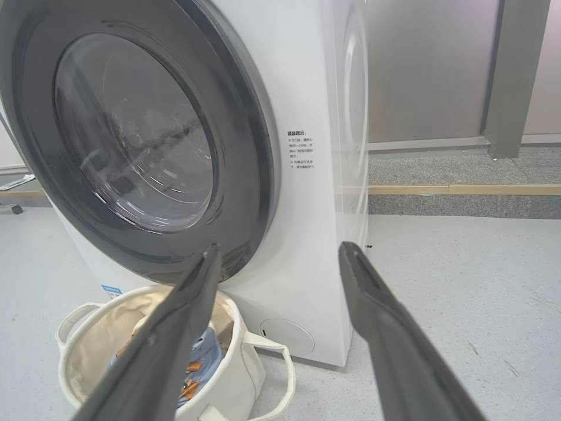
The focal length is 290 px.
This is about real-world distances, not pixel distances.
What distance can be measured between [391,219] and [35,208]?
86.42 inches

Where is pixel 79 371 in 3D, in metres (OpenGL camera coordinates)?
(-0.334, -0.267, -0.467)

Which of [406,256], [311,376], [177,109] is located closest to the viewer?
[177,109]

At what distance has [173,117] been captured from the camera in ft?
1.384

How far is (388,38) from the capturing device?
3.374 ft

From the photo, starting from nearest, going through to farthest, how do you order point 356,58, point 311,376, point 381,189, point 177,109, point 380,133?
point 177,109
point 356,58
point 311,376
point 381,189
point 380,133

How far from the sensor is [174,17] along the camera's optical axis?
0.953ft

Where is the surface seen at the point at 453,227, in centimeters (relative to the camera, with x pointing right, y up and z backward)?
(57.0, -5.7, -94.2)

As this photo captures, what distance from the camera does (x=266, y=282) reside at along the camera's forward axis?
496 mm

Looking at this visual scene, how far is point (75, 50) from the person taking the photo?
1.344ft

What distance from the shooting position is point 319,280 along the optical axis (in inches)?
17.79

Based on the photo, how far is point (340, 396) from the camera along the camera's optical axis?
53.3 cm

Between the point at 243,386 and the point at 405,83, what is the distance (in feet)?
3.699

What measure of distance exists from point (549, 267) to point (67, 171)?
1136mm

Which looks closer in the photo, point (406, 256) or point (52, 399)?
point (52, 399)

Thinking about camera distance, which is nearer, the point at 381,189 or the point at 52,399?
the point at 52,399

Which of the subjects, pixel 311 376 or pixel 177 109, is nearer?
pixel 177 109

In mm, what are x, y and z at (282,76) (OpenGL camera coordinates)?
(2, 149, -320)

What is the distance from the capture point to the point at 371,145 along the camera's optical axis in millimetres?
1222

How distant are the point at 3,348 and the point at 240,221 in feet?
3.012

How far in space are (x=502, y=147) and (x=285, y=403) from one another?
1.158 metres

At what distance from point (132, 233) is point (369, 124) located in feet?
3.316

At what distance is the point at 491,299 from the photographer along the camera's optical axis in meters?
0.672
